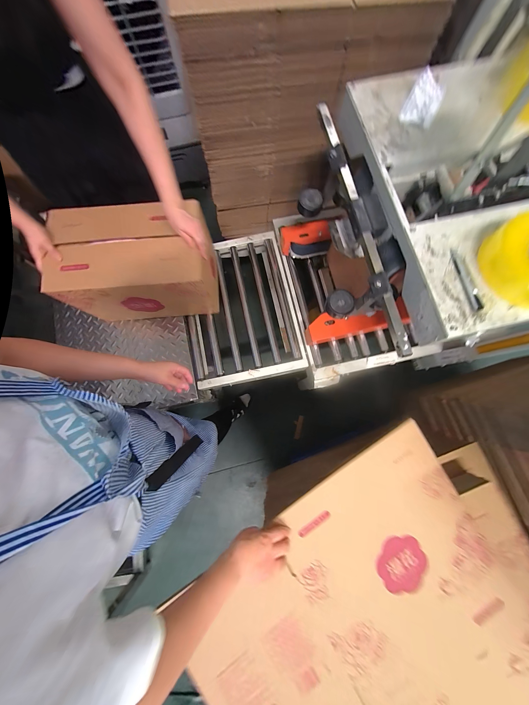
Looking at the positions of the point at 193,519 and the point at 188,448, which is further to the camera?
the point at 193,519

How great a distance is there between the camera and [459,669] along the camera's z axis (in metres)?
0.498

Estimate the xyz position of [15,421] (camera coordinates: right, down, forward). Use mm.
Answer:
(-242, 67, 217)

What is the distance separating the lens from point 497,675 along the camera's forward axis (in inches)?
19.71

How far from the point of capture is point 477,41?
1.759 feet

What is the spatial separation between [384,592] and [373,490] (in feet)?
0.691

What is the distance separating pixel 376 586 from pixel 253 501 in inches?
31.27

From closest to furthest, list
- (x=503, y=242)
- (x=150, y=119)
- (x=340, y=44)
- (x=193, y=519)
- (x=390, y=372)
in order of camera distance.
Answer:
(x=503, y=242) < (x=150, y=119) < (x=340, y=44) < (x=193, y=519) < (x=390, y=372)

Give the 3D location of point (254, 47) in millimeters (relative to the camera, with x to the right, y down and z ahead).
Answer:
(-24, -762, 559)

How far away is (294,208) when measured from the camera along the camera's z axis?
1.087 meters

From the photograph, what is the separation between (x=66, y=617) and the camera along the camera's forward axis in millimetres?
158

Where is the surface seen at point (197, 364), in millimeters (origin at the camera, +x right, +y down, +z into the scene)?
(-254, 47, 856)

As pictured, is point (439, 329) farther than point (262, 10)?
No

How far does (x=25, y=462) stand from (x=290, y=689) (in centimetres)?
70.5

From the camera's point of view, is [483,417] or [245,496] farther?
[245,496]

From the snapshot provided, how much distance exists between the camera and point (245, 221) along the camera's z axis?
114.1 cm

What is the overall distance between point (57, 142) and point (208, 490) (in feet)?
4.816

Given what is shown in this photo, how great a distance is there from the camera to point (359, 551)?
0.517 m

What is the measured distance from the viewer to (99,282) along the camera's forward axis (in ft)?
2.025

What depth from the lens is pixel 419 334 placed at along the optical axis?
49.9 cm

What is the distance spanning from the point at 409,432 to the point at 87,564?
624 mm

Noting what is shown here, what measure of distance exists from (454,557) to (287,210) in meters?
1.358

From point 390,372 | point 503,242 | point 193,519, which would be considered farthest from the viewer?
point 390,372
